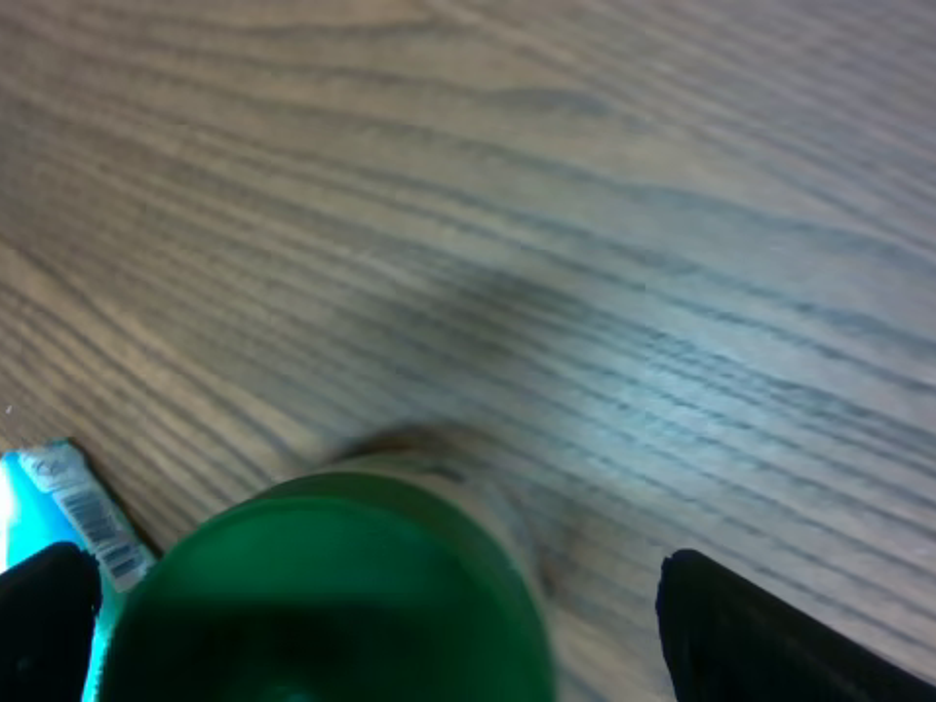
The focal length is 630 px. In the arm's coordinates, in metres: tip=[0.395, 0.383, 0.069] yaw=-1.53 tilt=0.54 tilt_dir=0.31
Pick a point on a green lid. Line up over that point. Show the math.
Green lid: pixel (342, 593)
Where the gripper would land: (389, 580)
Gap right in the image ≈ -0.004 m
Gap up in the image ≈ 0.001 m
Image right, in the arm's axes = (cos(yaw), sin(yaw)) = (cos(-1.53), sin(-1.53)) = (0.041, -0.999)
Image up, in the arm's axes = (-sin(yaw), cos(yaw)) = (0.999, 0.041)
Move = gap right * image right + gap up * image up = -0.004 * (0.041, -0.999) + 0.001 * (0.999, 0.041) = (0.001, 0.004) m
Target = tip + move = (0.395, 0.383) + (0.001, 0.004) = (0.396, 0.387) m
Length of the move = sqrt(0.001^2 + 0.004^2) = 0.004 m
Lined up before the move (within 0.02 m)? 0.004 < 0.02, so yes
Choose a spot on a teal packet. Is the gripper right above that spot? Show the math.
Teal packet: pixel (38, 504)
Where the gripper would land: (389, 580)
Gap right in the image ≈ -0.099 m
Gap up in the image ≈ 0.001 m
Image right, in the arm's axes = (cos(yaw), sin(yaw)) = (cos(-1.53), sin(-1.53)) = (0.041, -0.999)
Image up, in the arm's axes = (-sin(yaw), cos(yaw)) = (0.999, 0.041)
Move = gap right * image right + gap up * image up = -0.099 * (0.041, -0.999) + 0.001 * (0.999, 0.041) = (-0.003, 0.099) m
Target = tip + move = (0.395, 0.383) + (-0.003, 0.099) = (0.392, 0.482) m
Length of the move = sqrt((-0.003)^2 + 0.099^2) = 0.099 m
Lined up (within 0.02 m)? 0.099 >= 0.02, so no
